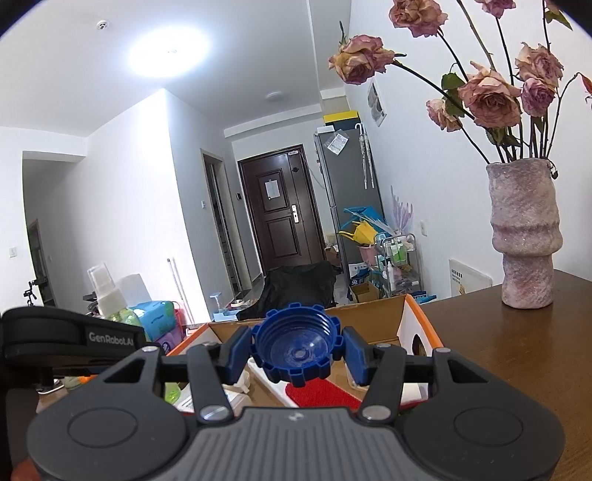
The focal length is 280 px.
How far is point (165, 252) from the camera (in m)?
2.634
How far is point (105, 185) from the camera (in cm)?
256.5
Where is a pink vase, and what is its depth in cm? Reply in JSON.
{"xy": [525, 237], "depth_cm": 30.5}
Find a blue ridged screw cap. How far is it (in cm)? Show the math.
Pixel: (296, 348)
Edge pixels: (254, 359), (340, 331)
Size in pixels = √((340 - 254)² + (359 - 331)²) = 90 px
Physical size ≈ 4.5 cm
Distance = focal length × physical size / size in pixels = 280 × 4.5 / 90 = 14.0 cm
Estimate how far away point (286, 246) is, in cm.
470.6
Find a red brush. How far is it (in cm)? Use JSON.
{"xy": [322, 394], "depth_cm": 26.0}
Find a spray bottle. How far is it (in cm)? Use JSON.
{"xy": [107, 296], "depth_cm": 17.3}
